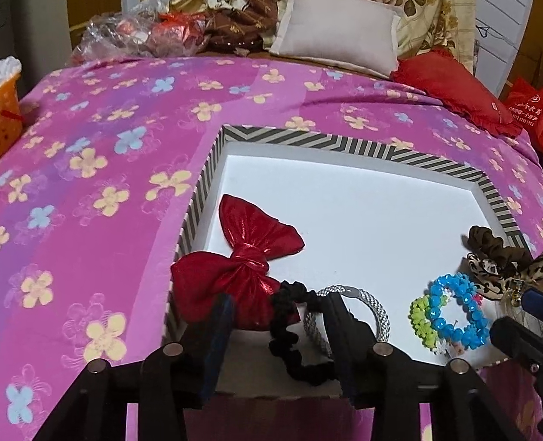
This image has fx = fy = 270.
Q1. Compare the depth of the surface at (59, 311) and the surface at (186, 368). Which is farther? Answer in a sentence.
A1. Between the surface at (186, 368) and the surface at (59, 311), the one that lies farther from the camera is the surface at (59, 311).

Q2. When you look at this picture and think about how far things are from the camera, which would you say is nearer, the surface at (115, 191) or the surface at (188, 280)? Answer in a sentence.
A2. Between the surface at (115, 191) and the surface at (188, 280), the one that comes first in depth is the surface at (188, 280).

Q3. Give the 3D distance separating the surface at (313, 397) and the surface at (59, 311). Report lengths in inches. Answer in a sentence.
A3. The direct distance between the surface at (313, 397) and the surface at (59, 311) works out to 7.6 in.

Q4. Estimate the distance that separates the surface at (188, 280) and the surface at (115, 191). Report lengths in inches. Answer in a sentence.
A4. Between the surface at (188, 280) and the surface at (115, 191), the distance is 6.2 in.

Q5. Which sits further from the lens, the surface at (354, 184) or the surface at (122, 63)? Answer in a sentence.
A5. Looking at the surface at (122, 63) and the surface at (354, 184), the one further back is the surface at (122, 63).

